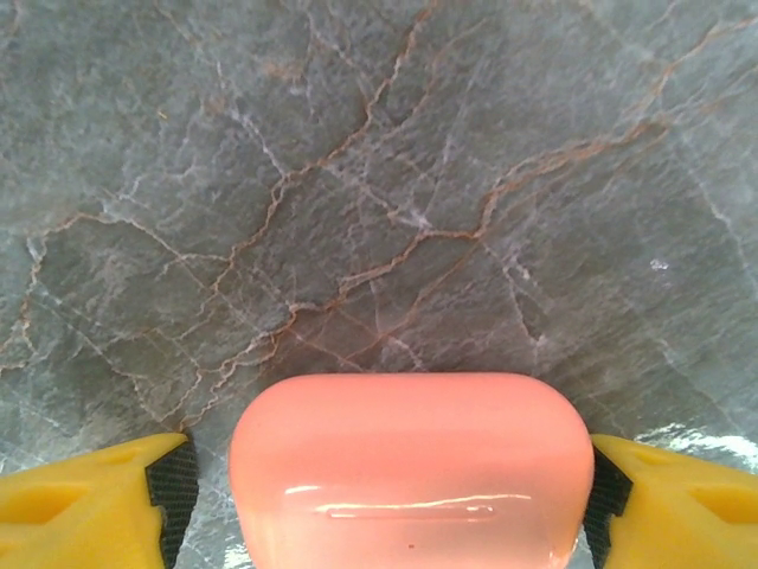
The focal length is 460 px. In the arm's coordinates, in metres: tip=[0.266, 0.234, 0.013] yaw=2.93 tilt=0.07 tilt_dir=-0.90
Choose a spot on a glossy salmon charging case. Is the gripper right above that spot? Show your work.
Glossy salmon charging case: at (372, 471)
Spot straight below the gripper: (385, 454)
Gap right in the image ≈ -0.001 m
Gap up in the image ≈ 0.016 m (as if seen from straight overhead; perspective puts the point's pixel below the landing spot)
Image right, in the arm's axes = (cos(yaw), sin(yaw)) = (cos(2.93), sin(2.93)) = (-0.978, 0.210)
Image up, in the arm's axes = (-sin(yaw), cos(yaw)) = (-0.210, -0.978)
Move = gap right * image right + gap up * image up = -0.001 * (-0.978, 0.210) + 0.016 * (-0.210, -0.978) = (-0.002, -0.016) m
Target = tip + move = (0.266, 0.234) + (-0.002, -0.016) = (0.264, 0.218) m
Distance to move = sqrt((-0.002)^2 + (-0.016)^2) = 0.016 m
Lined up (within 0.02 m)? 0.016 < 0.02, so yes
